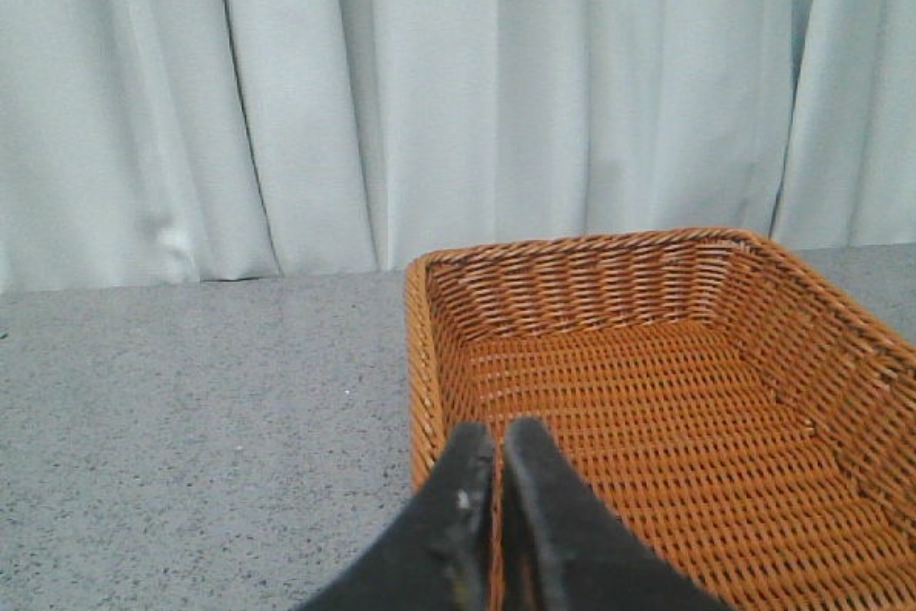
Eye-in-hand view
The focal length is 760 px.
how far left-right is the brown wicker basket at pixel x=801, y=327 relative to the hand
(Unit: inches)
7.0 in to the right.
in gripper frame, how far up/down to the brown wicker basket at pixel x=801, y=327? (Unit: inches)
3.8 in down.
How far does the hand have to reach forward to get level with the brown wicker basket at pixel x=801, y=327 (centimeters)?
29.7 cm.
